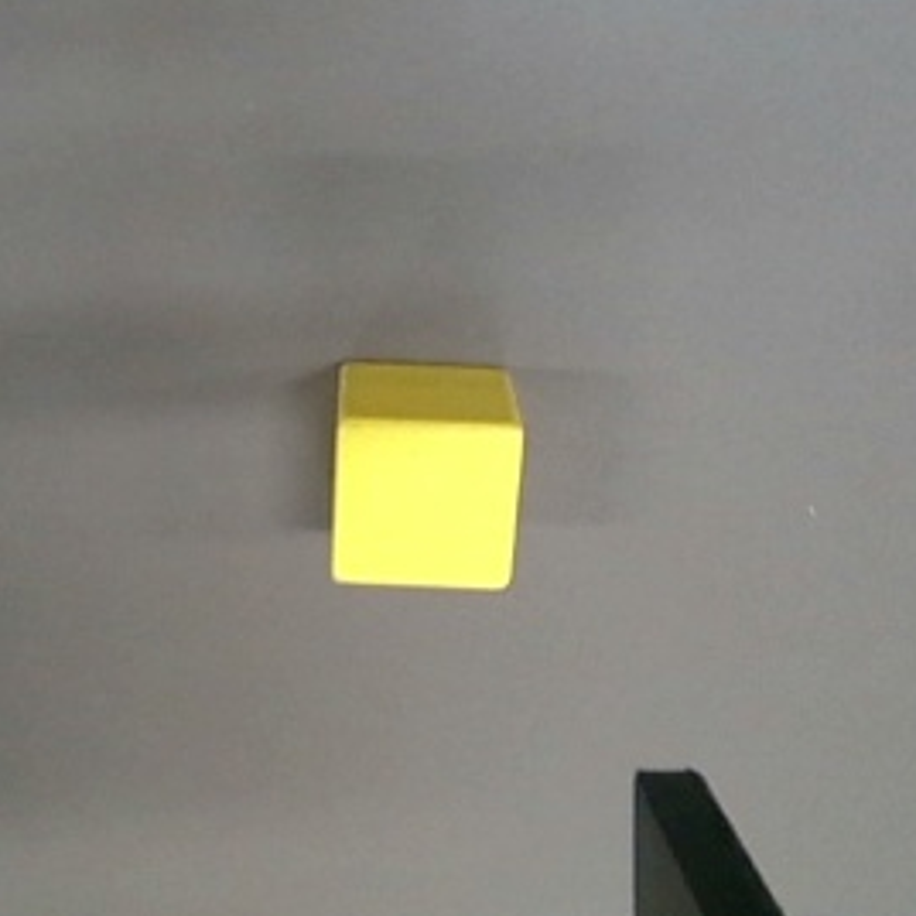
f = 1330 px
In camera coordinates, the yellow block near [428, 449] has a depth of 35.6 cm.
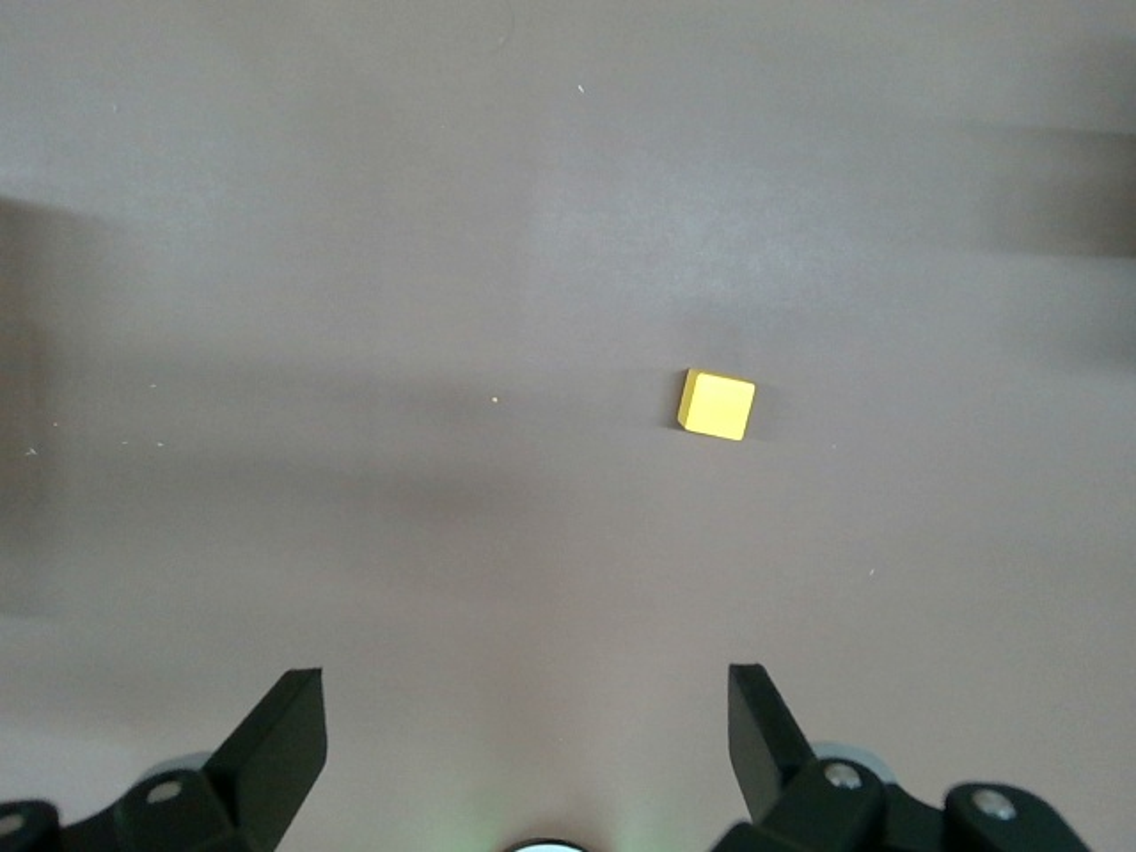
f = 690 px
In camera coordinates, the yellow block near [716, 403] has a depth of 57.4 cm.
